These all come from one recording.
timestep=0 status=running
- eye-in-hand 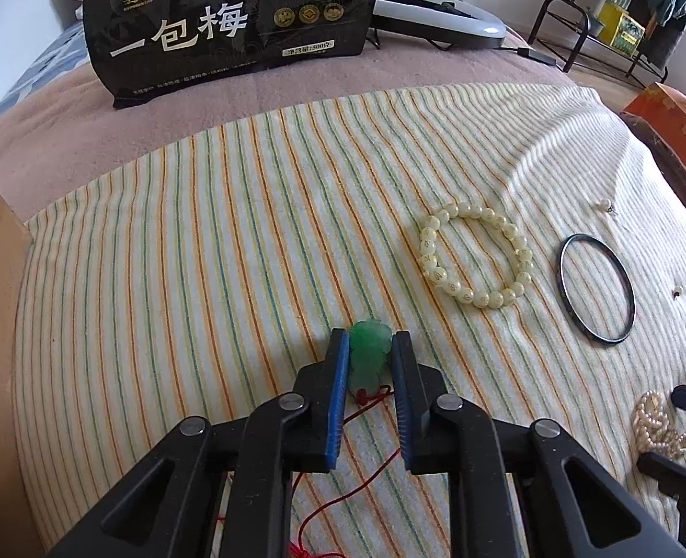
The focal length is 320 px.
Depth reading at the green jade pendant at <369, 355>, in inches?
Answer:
It's about 4.6 in away.
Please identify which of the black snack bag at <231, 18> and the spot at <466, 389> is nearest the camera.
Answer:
The spot at <466, 389>, it seems.
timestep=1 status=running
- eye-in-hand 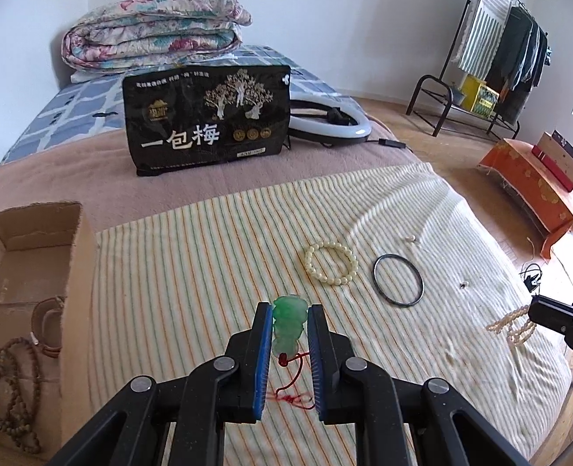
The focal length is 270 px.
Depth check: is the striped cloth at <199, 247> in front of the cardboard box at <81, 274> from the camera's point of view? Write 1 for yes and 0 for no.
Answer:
0
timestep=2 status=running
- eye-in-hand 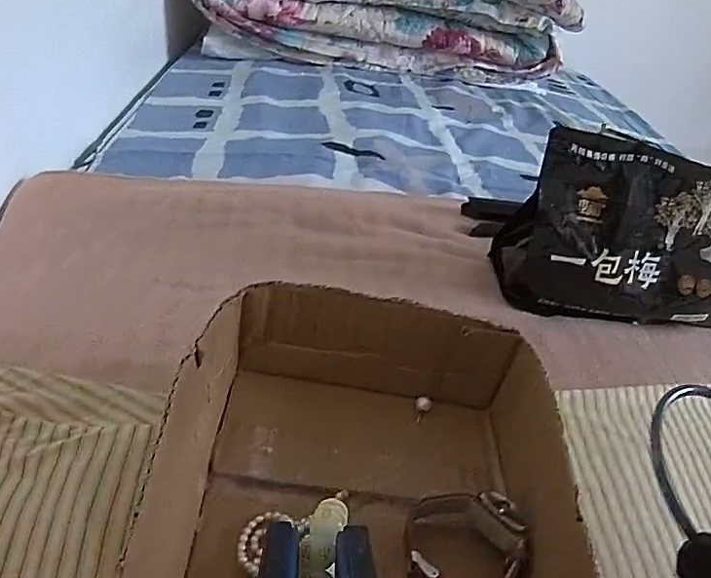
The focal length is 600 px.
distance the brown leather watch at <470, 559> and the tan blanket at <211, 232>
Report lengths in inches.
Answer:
About 13.1 in.
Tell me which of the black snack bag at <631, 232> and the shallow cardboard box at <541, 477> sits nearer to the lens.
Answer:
Looks like the shallow cardboard box.
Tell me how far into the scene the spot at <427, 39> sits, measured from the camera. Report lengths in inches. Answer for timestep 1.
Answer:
Close to 58.2 in.
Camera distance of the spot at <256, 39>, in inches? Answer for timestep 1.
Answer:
The spot at <256, 39> sits about 50.3 in away.
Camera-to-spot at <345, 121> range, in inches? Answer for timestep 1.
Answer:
Around 21.0 in.
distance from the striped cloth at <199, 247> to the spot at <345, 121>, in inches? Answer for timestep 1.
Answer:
Around 16.5 in.
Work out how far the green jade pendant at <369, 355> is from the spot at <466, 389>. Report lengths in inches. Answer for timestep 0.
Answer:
Straight line: 1.7 in.
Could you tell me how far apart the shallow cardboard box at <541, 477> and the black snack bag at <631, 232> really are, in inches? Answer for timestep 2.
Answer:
I get 9.9 in.
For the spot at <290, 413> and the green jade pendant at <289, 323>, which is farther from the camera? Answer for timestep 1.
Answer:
The spot at <290, 413> is farther.
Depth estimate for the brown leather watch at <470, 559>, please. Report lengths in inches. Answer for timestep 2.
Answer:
It's roughly 10.1 in from the lens.
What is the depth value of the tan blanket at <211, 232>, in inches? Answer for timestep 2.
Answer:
About 19.1 in.
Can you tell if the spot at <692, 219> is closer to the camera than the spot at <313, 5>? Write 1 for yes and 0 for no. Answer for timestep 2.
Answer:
1
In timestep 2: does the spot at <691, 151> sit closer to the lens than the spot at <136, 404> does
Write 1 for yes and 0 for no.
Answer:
0
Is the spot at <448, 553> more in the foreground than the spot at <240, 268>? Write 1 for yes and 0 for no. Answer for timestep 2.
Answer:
1
